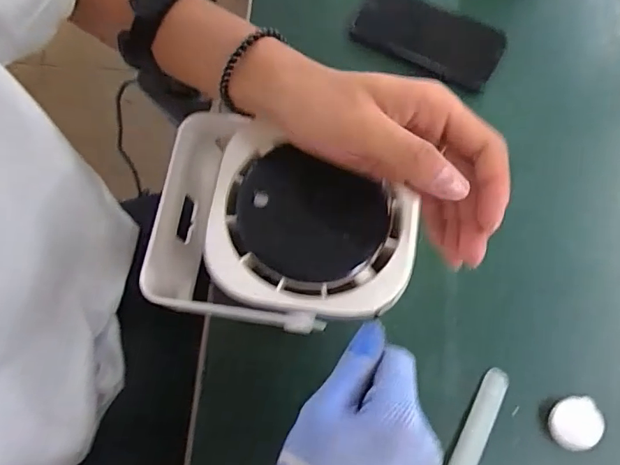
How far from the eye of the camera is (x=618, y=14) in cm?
51.6

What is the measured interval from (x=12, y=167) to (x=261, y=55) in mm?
202

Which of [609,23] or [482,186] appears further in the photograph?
[609,23]

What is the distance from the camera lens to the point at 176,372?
0.557 metres

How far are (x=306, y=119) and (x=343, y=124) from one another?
25mm

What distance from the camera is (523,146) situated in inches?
18.97

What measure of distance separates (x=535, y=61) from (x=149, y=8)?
413 mm

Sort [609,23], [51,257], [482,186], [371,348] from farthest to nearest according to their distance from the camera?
[609,23] → [51,257] → [371,348] → [482,186]

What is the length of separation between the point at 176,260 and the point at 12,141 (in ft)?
0.474

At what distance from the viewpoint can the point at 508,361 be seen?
414mm

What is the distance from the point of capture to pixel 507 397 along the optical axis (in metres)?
0.402

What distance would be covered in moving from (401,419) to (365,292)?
83 mm

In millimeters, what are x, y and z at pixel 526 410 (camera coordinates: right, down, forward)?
(178, 146, 401)

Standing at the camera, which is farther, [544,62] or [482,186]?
[544,62]

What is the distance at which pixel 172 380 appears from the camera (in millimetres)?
554

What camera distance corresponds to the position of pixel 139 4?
0.342 meters

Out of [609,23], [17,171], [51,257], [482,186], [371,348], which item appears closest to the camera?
[482,186]

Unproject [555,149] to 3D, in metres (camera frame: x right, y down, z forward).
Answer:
(0.246, -0.083, 0.487)

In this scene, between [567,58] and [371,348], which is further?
[567,58]

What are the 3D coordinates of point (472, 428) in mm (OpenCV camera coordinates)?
(129, 156, 386)

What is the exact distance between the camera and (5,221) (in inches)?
13.92

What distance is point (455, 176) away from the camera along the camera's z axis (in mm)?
255

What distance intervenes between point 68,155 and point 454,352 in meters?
0.358
